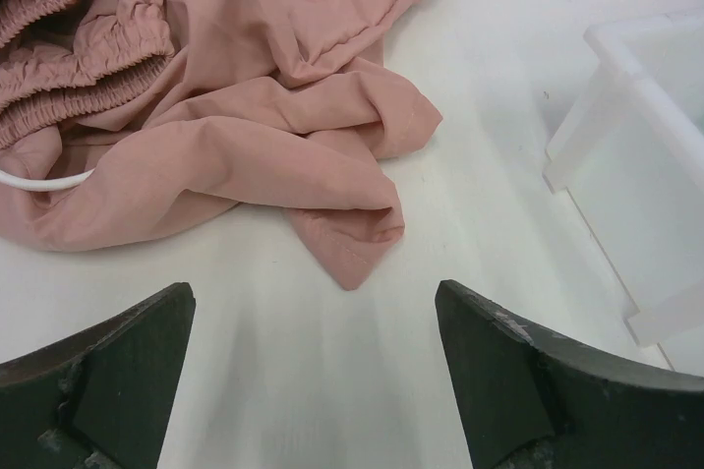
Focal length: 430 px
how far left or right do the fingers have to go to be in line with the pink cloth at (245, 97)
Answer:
Left: 3.8 centimeters
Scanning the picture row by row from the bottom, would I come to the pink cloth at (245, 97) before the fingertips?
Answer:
No
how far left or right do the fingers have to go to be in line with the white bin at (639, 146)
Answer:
Right: 14.1 centimeters
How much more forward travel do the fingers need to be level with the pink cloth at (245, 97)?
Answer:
Approx. 12.4 centimeters
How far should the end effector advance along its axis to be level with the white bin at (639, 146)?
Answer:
Approx. 6.5 centimeters
